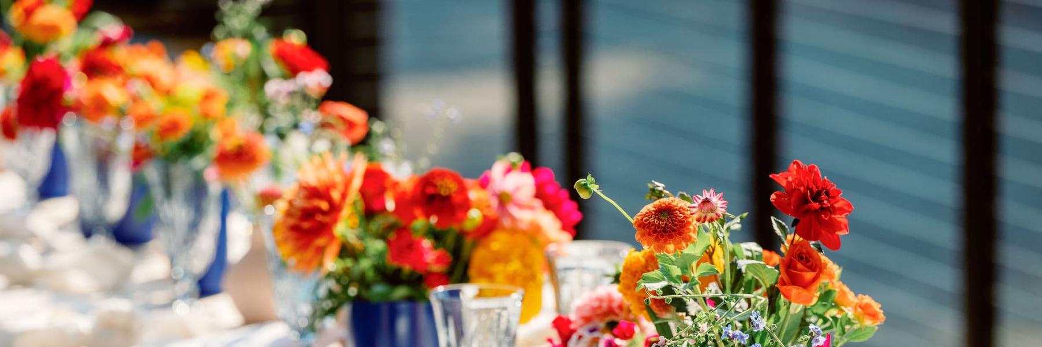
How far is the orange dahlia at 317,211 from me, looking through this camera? Close to 1.17 metres.
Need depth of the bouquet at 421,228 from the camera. Close to 1.22 metres.
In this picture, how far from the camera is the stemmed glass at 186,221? Somewhere near 1.56 metres.
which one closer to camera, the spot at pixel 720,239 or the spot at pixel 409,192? Closer: the spot at pixel 720,239
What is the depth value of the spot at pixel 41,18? It's 1.83 metres away.
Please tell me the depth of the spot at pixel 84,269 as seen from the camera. I'd say 1.70 metres.
